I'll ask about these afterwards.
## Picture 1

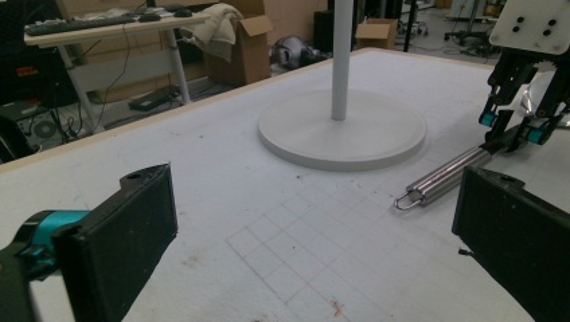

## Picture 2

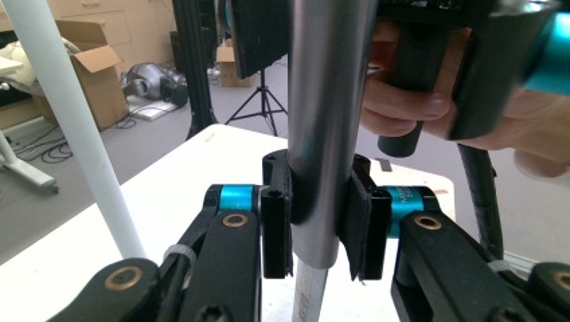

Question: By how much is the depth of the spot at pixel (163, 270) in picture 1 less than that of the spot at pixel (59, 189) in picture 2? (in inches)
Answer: 50.2 inches

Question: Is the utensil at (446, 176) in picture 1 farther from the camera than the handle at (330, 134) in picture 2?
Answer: yes

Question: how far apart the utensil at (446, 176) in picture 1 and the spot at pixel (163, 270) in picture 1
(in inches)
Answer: approx. 9.8 inches

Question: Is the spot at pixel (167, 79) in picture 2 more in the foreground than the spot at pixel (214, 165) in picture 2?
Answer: no

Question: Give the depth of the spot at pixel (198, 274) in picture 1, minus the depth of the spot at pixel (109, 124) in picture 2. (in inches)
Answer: -73.0 inches

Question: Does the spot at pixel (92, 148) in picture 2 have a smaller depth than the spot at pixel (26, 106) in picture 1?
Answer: yes

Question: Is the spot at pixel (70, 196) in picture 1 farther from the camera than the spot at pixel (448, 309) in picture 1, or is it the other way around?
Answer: the spot at pixel (70, 196) in picture 1

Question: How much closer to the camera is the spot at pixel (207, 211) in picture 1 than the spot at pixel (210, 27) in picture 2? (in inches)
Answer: 119.8 inches

